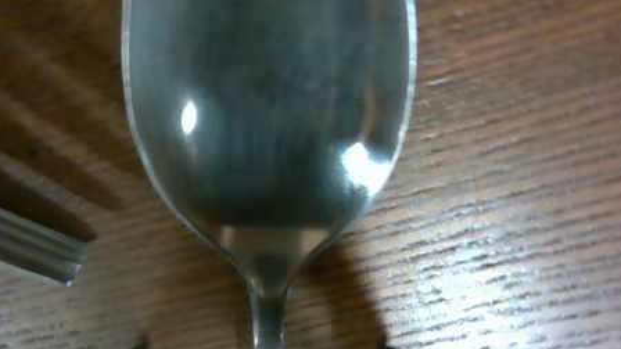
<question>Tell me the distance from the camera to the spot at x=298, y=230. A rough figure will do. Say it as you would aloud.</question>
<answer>eight centimetres</answer>
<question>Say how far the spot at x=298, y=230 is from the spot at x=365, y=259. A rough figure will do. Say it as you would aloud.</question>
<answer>two centimetres</answer>
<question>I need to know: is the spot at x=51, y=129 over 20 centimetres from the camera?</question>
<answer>no</answer>
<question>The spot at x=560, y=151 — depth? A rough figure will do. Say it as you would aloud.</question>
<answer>nine centimetres</answer>
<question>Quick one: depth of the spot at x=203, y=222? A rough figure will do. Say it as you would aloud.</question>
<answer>eight centimetres</answer>
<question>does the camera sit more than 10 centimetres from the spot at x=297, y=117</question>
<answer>no</answer>
